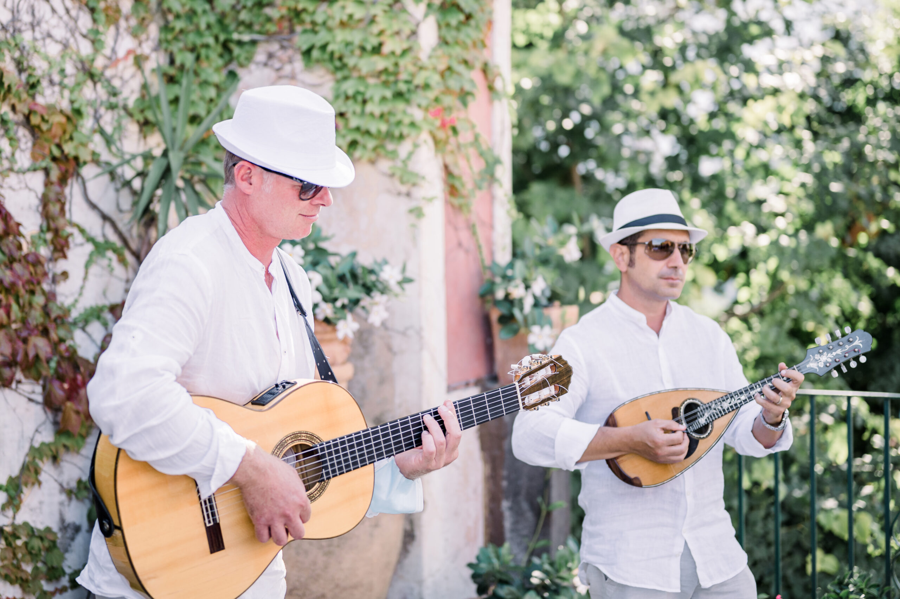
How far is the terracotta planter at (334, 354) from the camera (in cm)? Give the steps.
Edges: (314, 319), (347, 387)
True size ≈ 37.0 cm
Size in pixels = √((347 - 314)² + (387 - 319)²) = 76 px
Focal length ≈ 730 px
Depth = focal length · true size / size in pixels = 730 · 37.0 / 76 = 355.4 cm
